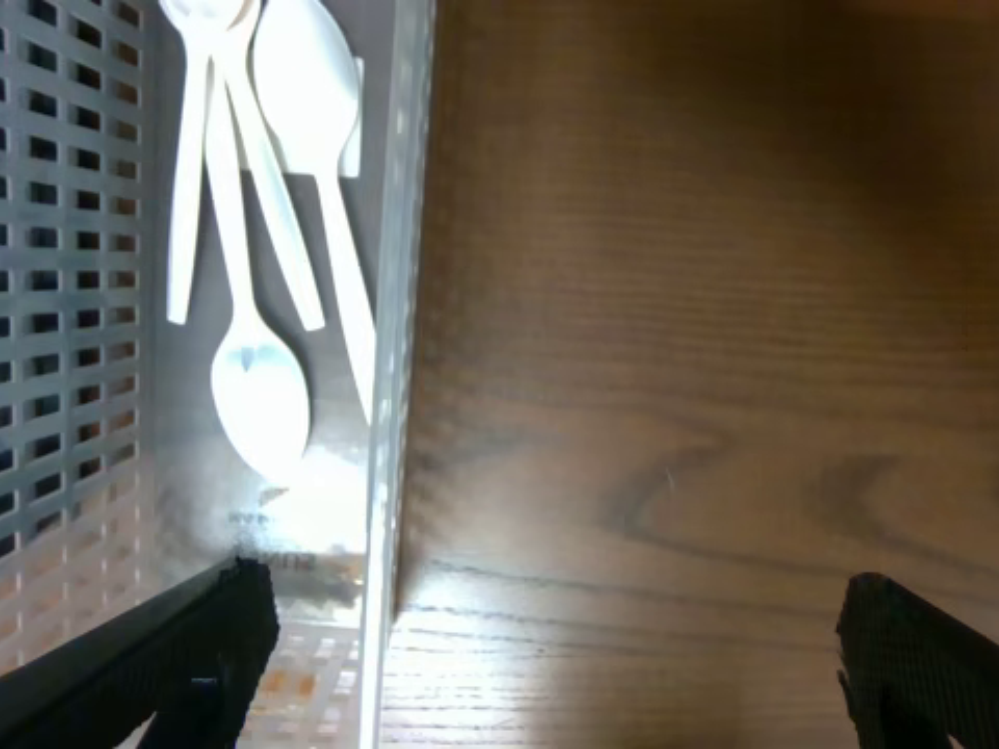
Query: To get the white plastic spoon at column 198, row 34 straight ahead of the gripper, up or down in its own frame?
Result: up
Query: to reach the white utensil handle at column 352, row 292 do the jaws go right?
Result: no
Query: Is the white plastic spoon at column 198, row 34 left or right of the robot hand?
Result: left
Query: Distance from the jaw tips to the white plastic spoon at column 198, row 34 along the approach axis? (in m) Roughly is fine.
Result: 0.20 metres
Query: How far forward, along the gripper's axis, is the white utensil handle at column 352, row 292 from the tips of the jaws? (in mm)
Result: 182 millimetres
